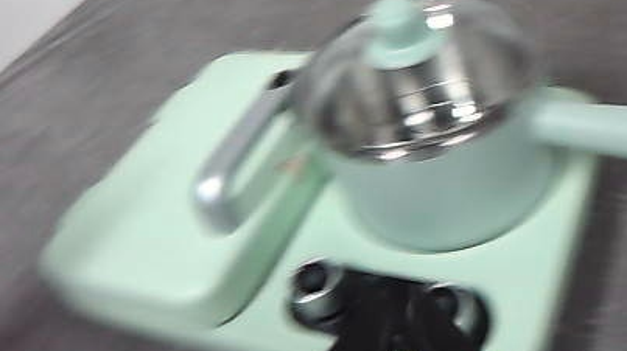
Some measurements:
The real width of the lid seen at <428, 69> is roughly 14.0 cm.
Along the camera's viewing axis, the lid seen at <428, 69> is 43.4 cm out.
